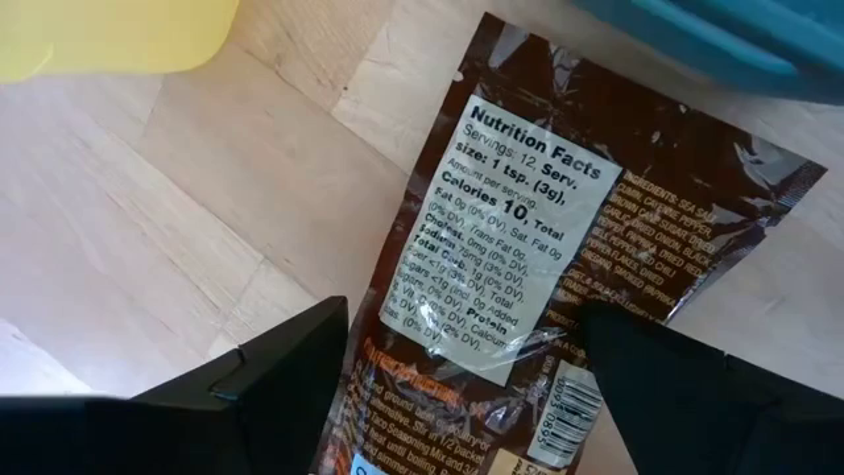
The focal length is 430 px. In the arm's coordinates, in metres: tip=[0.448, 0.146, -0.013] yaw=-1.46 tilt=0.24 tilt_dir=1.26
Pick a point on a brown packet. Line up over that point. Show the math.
Brown packet: pixel (541, 251)
Going straight down, the gripper lands at: (465, 316)
Offset right in the picture ≈ 0.017 m
Offset up in the picture ≈ 0.020 m
Picture right, in the arm's axes = (cos(yaw), sin(yaw)) = (cos(-1.46), sin(-1.46)) = (0.111, -0.994)
Picture up, in the arm's axes = (-sin(yaw), cos(yaw)) = (0.994, 0.111)
Move = offset right · picture right + offset up · picture up = 0.017 · (0.111, -0.994) + 0.020 · (0.994, 0.111) = (0.022, -0.015) m
Target = tip + move = (0.448, 0.146) + (0.022, -0.015) = (0.470, 0.131) m
Distance to move = √(0.022² + (-0.015)²) = 0.027 m
Already lined up (within 0.02 m)? 0.027 ≥ 0.02, so no
